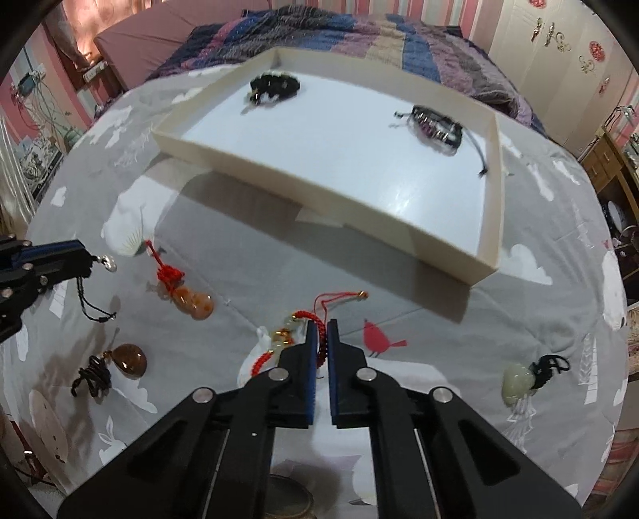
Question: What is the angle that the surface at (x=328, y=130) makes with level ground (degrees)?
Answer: Approx. 0 deg.

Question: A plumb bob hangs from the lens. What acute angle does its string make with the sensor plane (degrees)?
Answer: Approx. 67 deg.

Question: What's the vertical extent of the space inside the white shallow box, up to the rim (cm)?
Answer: Approx. 3.2 centimetres.

